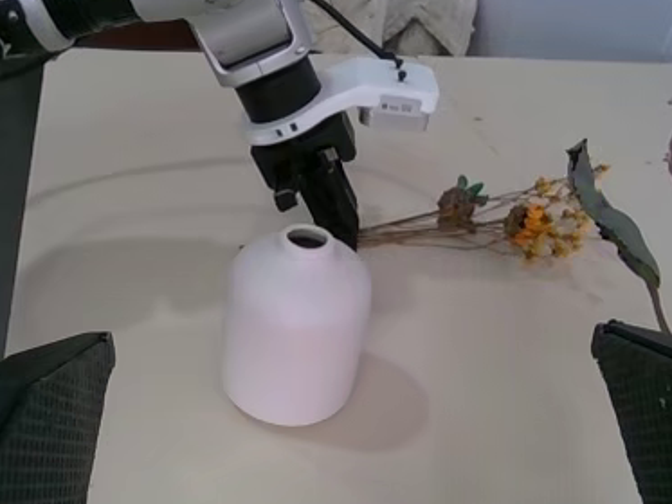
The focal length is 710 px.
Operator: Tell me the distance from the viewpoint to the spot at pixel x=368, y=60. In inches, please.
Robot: Approx. 17.0 in
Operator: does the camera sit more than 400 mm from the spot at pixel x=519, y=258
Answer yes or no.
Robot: Yes
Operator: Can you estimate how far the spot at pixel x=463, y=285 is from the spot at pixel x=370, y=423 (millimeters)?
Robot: Approx. 143 mm
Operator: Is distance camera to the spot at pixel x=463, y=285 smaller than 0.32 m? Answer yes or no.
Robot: No
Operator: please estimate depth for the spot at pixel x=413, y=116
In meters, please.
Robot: Approx. 0.431 m
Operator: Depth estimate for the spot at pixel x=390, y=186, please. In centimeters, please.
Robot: Approx. 57.0 cm
